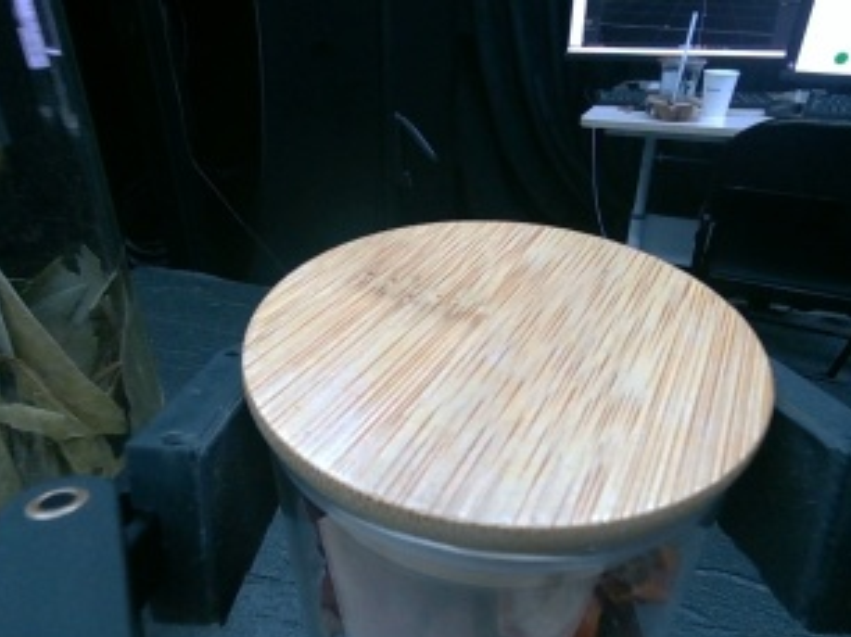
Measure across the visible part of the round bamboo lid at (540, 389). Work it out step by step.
True span ≈ 5.3 cm
Endpoints: (242, 362), (768, 410)
Span in pixels = √((768 − 242)² + (410 − 362)²) = 528 px
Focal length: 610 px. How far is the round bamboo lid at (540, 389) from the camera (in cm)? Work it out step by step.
Distance = focal length × true span ÷ span in pixels = 610 × 5.3 ÷ 528 = 6.1 cm
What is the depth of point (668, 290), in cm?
7.4
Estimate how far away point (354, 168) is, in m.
1.572
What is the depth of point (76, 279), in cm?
12.6
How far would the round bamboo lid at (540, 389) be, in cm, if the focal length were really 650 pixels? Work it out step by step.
Distance = focal length × true span ÷ span in pixels = 650 × 5.3 ÷ 528 = 6.5 cm
